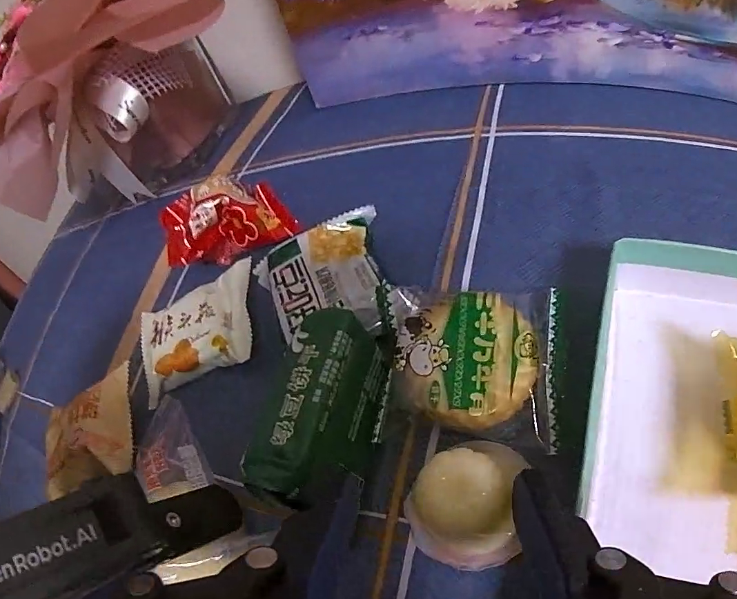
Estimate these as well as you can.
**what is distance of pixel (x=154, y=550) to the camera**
Around 91 mm.

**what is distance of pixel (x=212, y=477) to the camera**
Around 176 mm.

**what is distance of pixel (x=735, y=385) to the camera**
Around 97 mm.

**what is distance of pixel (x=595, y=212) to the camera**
Around 186 mm.

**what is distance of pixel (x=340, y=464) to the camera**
Around 136 mm.

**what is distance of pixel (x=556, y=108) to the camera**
Around 244 mm.

